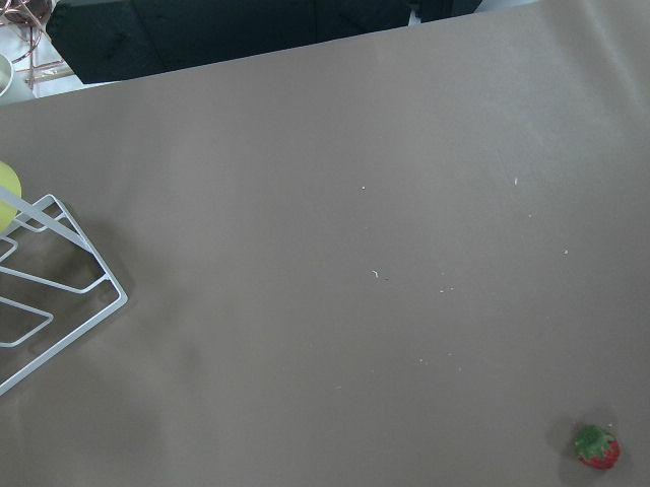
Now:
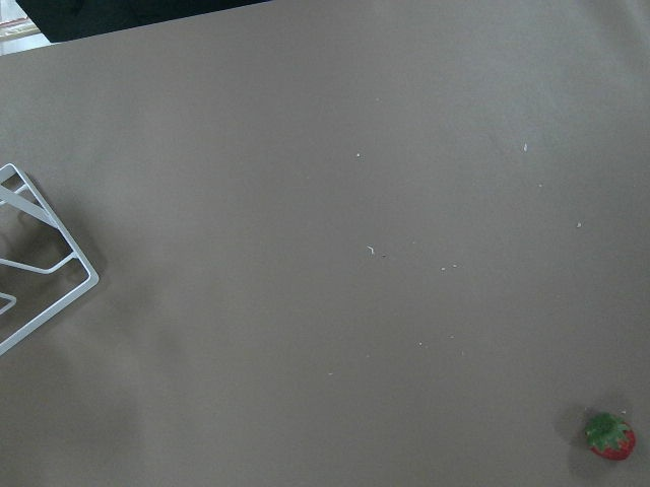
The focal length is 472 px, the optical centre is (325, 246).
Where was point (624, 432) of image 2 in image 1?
[608, 442]
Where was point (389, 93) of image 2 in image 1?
[391, 132]
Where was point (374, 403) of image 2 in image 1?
[378, 414]
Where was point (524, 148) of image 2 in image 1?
[515, 182]
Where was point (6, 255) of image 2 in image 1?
[44, 275]
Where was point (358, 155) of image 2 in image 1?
[363, 188]
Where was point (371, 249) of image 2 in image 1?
[375, 273]
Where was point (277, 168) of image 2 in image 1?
[290, 199]
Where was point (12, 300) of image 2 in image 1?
[49, 317]
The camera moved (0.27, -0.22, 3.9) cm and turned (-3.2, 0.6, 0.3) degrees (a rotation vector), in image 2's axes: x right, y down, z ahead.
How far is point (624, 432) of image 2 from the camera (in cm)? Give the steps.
In image 1: (608, 442)
Lens distortion: small
Without the rotation = (608, 442) rotated by (3.2, -0.6, -0.3) degrees = (596, 409)
Shift in x = 596 - 624 = -28 px
Pixels from centre = 596 - 325 = 271 px
Depth = (focal length * move right - pixels from centre * move ahead) / shift = (472 * 0.27 - 271 * 3.9) / (-28) = (127.44 - 1056.9) / (-28) = -929.46 / (-28) = 33.2 cm
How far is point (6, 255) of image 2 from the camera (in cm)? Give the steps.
In image 1: (44, 275)
Lens distortion: small
Without the rotation = (44, 275) rotated by (3.2, -0.6, -0.3) degrees = (38, 250)
Shift in x = 38 - 6 = 32 px
Pixels from centre = 38 - 325 = -287 px
Depth = (focal length * move right - pixels from centre * move ahead) / shift = (472 * 0.27 - (-287) * 3.9) / 32 = (127.44 - (-1119.3)) / 32 = 1246.74 / 32 = 39.0 cm
